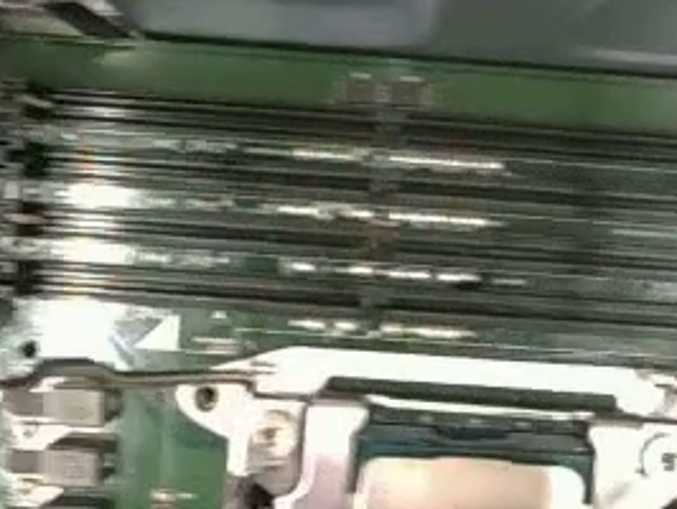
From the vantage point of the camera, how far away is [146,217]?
0.591ft

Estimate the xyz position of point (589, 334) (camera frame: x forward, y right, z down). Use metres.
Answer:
(0.180, 0.045, 0.014)

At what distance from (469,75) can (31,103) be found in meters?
0.077

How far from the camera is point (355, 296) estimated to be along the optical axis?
180 mm

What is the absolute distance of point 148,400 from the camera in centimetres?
18.2

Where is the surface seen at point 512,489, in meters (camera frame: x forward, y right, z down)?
(0.175, 0.030, 0.041)

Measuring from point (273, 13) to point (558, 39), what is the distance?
4.9 centimetres

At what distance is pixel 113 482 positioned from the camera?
0.599ft

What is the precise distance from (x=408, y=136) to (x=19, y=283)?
0.072 metres

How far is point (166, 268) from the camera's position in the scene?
0.181 metres

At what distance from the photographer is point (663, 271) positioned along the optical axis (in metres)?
0.179

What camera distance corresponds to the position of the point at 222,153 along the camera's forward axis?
18.0 centimetres

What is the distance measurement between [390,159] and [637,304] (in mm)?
51

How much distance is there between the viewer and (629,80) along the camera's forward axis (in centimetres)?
17.9

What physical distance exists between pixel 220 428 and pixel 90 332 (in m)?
0.029

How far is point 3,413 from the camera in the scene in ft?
0.598

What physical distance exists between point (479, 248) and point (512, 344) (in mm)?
18

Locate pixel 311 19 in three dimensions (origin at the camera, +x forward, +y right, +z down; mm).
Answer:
(174, -4, -41)
